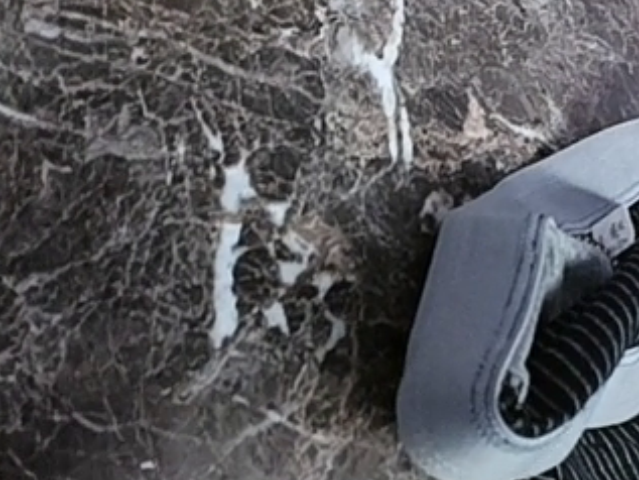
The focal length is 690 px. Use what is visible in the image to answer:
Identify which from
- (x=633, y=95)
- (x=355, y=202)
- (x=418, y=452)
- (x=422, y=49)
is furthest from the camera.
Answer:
(x=633, y=95)

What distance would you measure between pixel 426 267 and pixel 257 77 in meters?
0.069

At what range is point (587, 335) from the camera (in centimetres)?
15.6

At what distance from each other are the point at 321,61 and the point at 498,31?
8.5cm

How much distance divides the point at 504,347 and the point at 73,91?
0.101m

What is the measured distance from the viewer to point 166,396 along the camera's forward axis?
0.131m

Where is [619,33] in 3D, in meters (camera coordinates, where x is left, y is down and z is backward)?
(-0.136, -0.100, -0.293)

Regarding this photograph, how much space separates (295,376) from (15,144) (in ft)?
0.254

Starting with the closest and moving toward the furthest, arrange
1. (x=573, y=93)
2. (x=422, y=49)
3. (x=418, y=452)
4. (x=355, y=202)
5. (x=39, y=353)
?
(x=39, y=353), (x=418, y=452), (x=355, y=202), (x=422, y=49), (x=573, y=93)

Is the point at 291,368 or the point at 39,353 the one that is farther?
the point at 291,368

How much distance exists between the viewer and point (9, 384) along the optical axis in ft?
0.365

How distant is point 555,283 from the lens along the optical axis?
164 mm

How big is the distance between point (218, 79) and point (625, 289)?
11.9 centimetres

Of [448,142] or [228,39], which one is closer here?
[228,39]

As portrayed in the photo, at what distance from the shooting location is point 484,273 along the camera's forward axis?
16.0cm

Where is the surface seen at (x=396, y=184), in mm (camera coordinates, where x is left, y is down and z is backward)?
(-20, -15, -180)

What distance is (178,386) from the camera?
133mm

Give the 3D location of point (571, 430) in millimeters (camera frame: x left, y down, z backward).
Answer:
(-58, 43, -147)

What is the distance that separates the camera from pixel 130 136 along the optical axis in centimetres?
13.3

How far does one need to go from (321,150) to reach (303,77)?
0.018m

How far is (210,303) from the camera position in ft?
0.460

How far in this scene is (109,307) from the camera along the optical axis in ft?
0.413

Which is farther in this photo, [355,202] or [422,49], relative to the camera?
[422,49]
